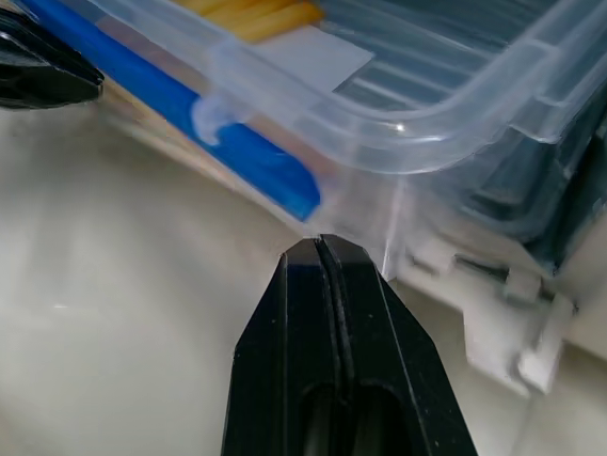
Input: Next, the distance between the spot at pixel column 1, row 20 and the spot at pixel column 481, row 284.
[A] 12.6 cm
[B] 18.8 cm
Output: B
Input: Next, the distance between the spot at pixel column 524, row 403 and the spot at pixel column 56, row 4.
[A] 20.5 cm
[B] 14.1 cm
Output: A
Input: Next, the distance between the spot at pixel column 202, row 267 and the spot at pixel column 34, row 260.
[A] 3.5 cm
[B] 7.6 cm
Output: B
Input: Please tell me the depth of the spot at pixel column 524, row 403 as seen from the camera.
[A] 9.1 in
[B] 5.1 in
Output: B
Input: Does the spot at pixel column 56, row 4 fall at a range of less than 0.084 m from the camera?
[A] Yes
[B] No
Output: B
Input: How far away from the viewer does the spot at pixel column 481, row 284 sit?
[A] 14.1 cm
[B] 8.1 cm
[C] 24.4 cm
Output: A
